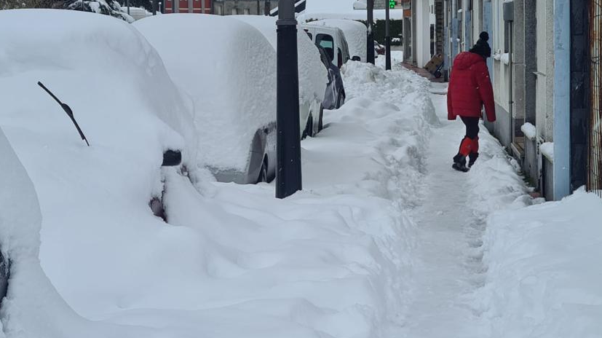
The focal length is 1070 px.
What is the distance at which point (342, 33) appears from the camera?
2963 centimetres

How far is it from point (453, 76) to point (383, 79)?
14.0m

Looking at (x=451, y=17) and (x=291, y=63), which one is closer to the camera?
(x=291, y=63)

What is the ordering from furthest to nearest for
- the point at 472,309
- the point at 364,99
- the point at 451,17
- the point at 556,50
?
the point at 451,17 > the point at 364,99 > the point at 556,50 > the point at 472,309

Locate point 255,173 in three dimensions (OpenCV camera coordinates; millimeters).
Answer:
(-414, 43, 9627)

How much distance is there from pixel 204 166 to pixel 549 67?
3.49m

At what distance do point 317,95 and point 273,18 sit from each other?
2100 mm

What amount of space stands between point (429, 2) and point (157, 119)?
4276cm

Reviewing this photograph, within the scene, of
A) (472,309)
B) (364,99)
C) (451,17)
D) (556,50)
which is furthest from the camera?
(451,17)

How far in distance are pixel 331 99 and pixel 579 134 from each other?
10.7m

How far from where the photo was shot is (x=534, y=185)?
442 inches

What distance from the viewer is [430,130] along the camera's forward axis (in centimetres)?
1786

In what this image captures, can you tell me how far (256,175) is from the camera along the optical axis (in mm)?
9682

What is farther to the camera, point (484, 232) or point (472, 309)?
point (484, 232)

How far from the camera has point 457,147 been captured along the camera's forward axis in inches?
606

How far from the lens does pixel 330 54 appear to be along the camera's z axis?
91.4 feet

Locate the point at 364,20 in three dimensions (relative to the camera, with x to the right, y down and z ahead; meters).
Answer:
(4.26, -9.97, 71.67)

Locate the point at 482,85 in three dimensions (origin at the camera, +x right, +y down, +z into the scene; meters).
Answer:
(2.15, -0.98, 12.56)

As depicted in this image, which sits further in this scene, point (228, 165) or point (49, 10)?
point (228, 165)

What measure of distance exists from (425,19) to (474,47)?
37.4 meters

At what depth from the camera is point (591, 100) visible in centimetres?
867

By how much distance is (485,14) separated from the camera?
17.3 metres

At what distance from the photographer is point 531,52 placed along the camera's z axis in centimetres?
1311
